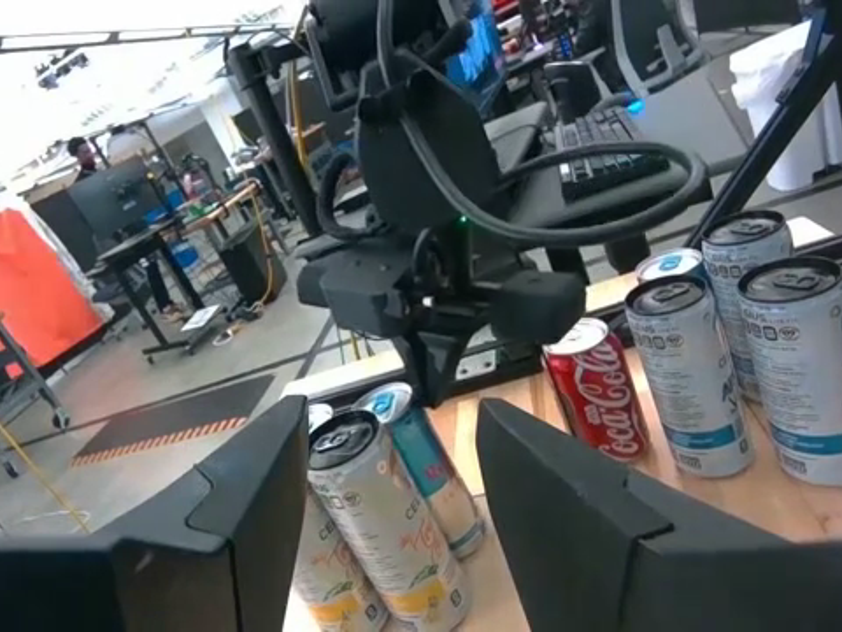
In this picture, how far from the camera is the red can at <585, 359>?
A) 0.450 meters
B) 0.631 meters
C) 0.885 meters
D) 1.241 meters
A) 0.450 meters
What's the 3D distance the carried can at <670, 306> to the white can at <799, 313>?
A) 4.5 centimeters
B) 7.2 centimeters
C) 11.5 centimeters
B) 7.2 centimeters
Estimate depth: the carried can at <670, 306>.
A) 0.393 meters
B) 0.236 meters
A) 0.393 meters
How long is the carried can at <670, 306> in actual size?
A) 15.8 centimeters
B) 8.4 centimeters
A) 15.8 centimeters
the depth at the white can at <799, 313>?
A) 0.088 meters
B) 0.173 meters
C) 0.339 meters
C) 0.339 meters
